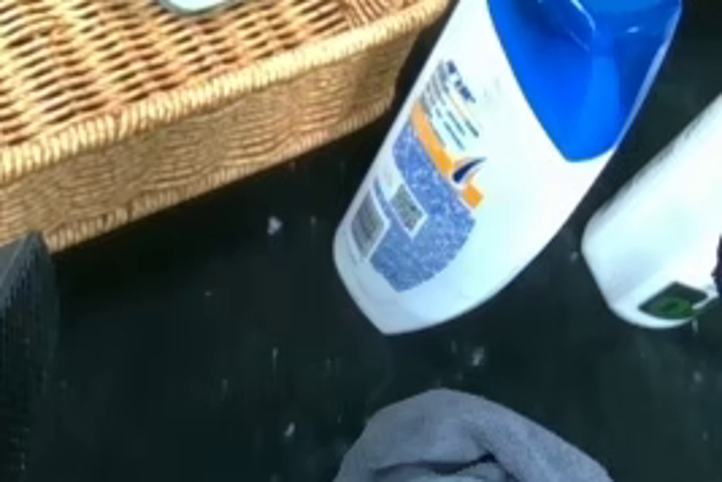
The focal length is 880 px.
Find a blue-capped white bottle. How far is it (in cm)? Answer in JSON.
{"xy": [523, 104], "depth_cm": 20.7}
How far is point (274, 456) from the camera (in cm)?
29.5
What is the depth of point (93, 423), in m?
0.285
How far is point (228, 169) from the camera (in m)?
0.321
